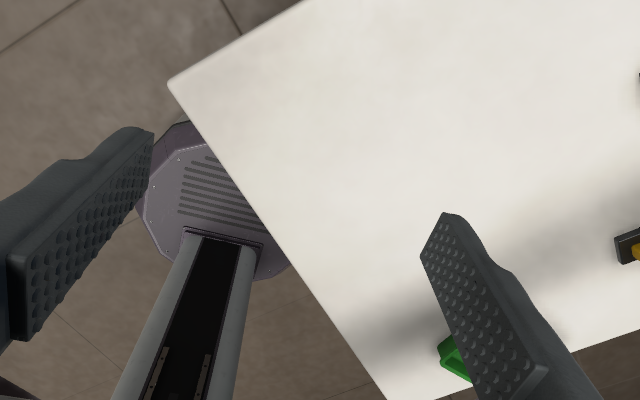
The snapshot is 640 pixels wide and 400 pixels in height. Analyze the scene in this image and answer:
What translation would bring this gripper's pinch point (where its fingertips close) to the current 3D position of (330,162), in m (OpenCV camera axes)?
(0.021, -0.048, 0.361)

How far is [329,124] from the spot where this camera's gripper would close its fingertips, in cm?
34.9

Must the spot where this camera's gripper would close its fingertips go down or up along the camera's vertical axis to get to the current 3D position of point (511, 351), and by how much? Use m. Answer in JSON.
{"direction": "down", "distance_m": 0.036}

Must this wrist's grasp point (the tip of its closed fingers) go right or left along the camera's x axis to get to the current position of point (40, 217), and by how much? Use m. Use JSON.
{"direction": "left", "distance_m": 0.048}

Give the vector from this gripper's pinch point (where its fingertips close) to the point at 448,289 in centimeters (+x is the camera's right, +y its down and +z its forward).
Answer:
(5.0, 2.9, -1.5)

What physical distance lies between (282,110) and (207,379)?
54.1 cm

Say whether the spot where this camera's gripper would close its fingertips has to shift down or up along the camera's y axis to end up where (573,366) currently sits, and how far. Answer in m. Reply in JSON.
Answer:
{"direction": "down", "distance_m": 0.038}

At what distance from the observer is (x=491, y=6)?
42.7cm

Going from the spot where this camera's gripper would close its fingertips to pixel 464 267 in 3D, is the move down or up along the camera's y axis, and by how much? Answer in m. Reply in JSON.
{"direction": "down", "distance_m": 0.021}

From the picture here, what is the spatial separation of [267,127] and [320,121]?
0.064 m

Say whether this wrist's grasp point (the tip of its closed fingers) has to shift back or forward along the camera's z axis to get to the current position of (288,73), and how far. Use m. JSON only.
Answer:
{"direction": "forward", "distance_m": 0.306}

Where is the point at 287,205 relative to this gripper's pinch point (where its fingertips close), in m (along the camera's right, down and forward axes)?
(-0.036, 0.007, 0.388)

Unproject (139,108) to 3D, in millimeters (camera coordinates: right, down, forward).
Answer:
(-542, -275, 1204)

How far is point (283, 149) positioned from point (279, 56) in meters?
0.110

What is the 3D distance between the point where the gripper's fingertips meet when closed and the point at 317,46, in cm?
33.9

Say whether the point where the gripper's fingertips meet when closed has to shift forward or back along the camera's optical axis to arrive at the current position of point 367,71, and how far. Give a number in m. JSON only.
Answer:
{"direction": "forward", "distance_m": 0.308}

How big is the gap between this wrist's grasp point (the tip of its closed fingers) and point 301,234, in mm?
414

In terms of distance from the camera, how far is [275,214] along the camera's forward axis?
1.772ft

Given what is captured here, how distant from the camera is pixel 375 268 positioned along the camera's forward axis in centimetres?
59.0

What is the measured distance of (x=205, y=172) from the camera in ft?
3.404
